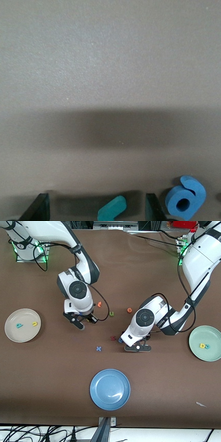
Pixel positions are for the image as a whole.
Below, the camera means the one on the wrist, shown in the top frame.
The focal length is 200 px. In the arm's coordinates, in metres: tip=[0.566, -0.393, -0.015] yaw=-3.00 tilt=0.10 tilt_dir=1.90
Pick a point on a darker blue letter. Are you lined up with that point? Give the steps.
Darker blue letter: pixel (184, 198)
Where the gripper would land: (97, 200)
Gap right in the image ~ 0.068 m
Gap up in the image ~ 0.008 m
Image right, in the arm's axes = (cos(yaw), sin(yaw)) = (cos(-3.00), sin(-3.00)) = (-0.990, -0.141)
Image up, in the arm's axes = (-sin(yaw), cos(yaw)) = (0.141, -0.990)
Move = gap right * image right + gap up * image up = 0.068 * (-0.990, -0.141) + 0.008 * (0.141, -0.990) = (-0.066, -0.018) m
Goal = tip + move = (0.566, -0.393) + (-0.066, -0.018) = (0.500, -0.411) m
Distance to move = sqrt((-0.066)**2 + (-0.018)**2) = 0.068 m
Lined up (within 0.02 m)? 0.068 >= 0.02, so no
